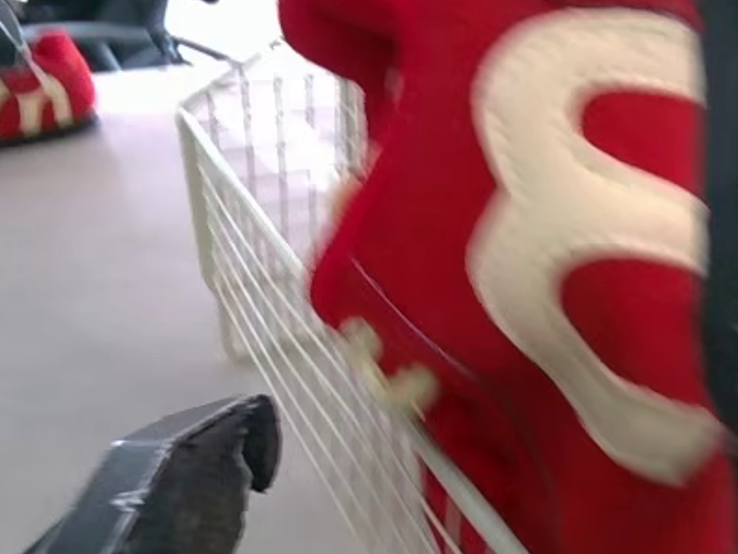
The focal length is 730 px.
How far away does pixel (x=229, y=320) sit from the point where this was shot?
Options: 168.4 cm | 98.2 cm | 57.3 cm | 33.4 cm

33.4 cm

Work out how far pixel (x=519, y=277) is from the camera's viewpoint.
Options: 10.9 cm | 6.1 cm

10.9 cm

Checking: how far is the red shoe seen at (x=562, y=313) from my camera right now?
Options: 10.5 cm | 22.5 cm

10.5 cm

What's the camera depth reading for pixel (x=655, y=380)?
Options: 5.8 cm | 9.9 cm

9.9 cm

